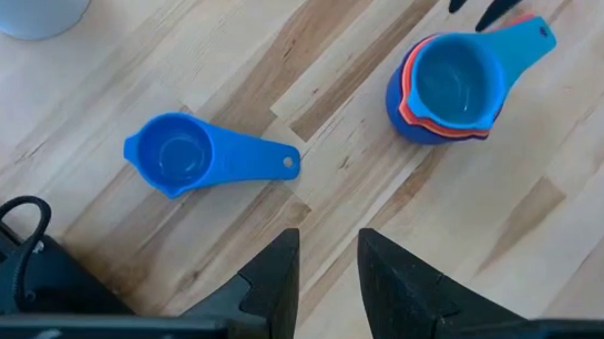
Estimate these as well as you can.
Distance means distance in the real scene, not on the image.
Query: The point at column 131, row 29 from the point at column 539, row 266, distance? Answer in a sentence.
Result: The distance of the point at column 131, row 29 from the point at column 539, row 266 is about 426 millimeters.
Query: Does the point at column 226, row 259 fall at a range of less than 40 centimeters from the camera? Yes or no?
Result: Yes
